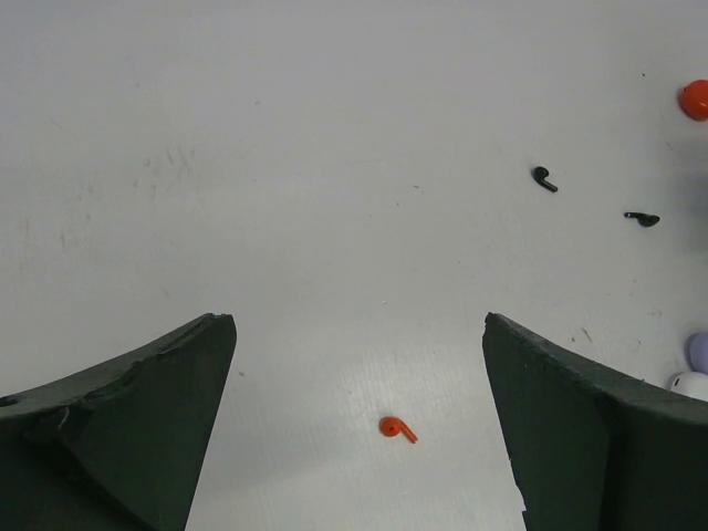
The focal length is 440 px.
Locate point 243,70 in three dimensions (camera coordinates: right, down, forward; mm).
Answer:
(-110, -198, 427)

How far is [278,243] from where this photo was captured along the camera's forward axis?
0.38m

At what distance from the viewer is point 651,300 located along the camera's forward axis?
1.428ft

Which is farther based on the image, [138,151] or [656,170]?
[656,170]

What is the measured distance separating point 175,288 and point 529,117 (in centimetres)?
40.2

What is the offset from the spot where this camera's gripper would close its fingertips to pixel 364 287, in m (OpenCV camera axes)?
(0.009, -0.003, 0.237)

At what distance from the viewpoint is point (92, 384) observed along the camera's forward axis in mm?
84

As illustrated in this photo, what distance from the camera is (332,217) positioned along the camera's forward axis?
0.40 m

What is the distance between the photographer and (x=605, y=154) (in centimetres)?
47.8

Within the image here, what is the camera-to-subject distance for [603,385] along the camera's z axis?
84 millimetres

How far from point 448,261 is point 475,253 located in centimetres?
2.9

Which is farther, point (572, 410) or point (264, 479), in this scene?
point (264, 479)

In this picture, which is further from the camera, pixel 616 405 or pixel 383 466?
pixel 383 466

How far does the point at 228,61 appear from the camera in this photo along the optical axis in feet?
1.40

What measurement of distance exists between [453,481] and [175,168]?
0.36m

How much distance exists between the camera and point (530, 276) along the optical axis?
419mm

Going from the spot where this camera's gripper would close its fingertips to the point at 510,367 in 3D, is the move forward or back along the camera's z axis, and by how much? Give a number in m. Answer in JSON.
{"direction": "back", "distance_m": 0.029}

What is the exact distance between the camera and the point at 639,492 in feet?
0.21

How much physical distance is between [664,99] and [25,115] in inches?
26.81

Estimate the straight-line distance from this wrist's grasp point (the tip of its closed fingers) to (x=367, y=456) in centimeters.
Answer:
23.8

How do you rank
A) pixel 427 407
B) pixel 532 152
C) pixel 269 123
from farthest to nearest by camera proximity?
pixel 532 152 > pixel 269 123 > pixel 427 407

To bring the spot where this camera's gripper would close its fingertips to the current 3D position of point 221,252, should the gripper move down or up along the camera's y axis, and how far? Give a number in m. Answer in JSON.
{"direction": "up", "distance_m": 0.033}

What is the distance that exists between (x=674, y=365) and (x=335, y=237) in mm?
353

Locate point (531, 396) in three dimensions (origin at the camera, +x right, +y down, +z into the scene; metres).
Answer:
(0.043, 0.031, 0.106)

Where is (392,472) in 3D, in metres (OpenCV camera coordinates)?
(0.030, 0.163, 0.347)

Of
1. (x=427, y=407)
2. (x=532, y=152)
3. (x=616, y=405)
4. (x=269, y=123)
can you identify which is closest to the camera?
(x=616, y=405)
